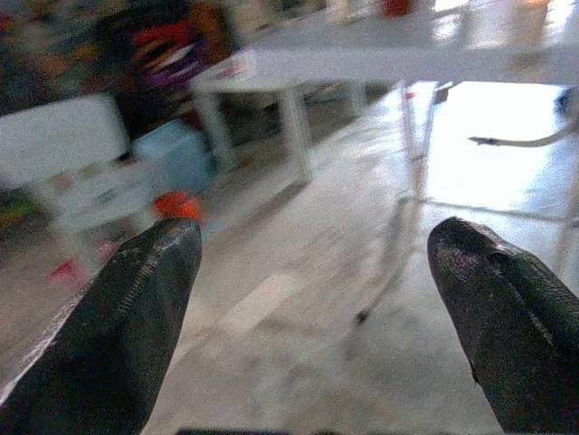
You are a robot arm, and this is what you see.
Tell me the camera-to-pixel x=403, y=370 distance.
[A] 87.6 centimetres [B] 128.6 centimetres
[A]
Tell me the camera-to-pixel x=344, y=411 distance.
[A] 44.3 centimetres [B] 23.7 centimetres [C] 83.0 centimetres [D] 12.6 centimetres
[C]
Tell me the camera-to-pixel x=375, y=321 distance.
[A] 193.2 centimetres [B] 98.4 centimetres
[B]
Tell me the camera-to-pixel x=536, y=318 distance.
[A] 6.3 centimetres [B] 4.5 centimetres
[A]
